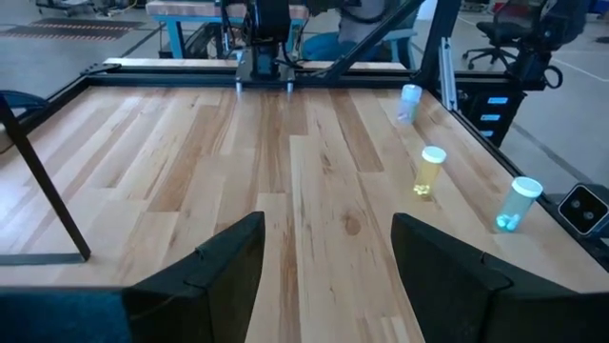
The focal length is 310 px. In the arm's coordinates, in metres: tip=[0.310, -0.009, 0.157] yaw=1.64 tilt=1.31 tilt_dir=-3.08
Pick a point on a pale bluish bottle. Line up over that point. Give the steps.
Pale bluish bottle: pixel (525, 191)
Going straight down, the gripper lands: below the picture
Gap right in the picture ~ 0.221 m
Gap up in the picture ~ 0.173 m
Picture right, in the arm's axes = (cos(yaw), sin(yaw)) = (cos(1.64), sin(1.64)) = (-0.069, 0.998)
Picture up, in the arm's axes = (-sin(yaw), cos(yaw)) = (-0.998, -0.069)
Move = gap right * picture right + gap up * picture up = 0.221 * (-0.069, 0.998) + 0.173 * (-0.998, -0.069) = (-0.188, 0.209) m
Goal = tip + move = (0.310, -0.009) + (-0.188, 0.209) = (0.122, 0.200) m
Distance to move = sqrt((-0.188)**2 + 0.209**2) = 0.281 m
Lined up before the move (within 0.02 m)? 0.281 >= 0.02, so no
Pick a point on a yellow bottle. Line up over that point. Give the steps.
Yellow bottle: pixel (434, 155)
Going straight down, the gripper lands: below the picture
Gap right in the picture ~ 0.142 m
Gap up in the picture ~ 0.233 m
Picture right, in the arm's axes = (cos(yaw), sin(yaw)) = (cos(1.64), sin(1.64)) = (-0.069, 0.998)
Picture up, in the arm's axes = (-sin(yaw), cos(yaw)) = (-0.998, -0.069)
Move = gap right * picture right + gap up * picture up = 0.142 * (-0.069, 0.998) + 0.233 * (-0.998, -0.069) = (-0.242, 0.126) m
Goal = tip + move = (0.310, -0.009) + (-0.242, 0.126) = (0.068, 0.117) m
Distance to move = sqrt((-0.242)**2 + 0.126**2) = 0.273 m
Lined up before the move (within 0.02 m)? 0.273 >= 0.02, so no
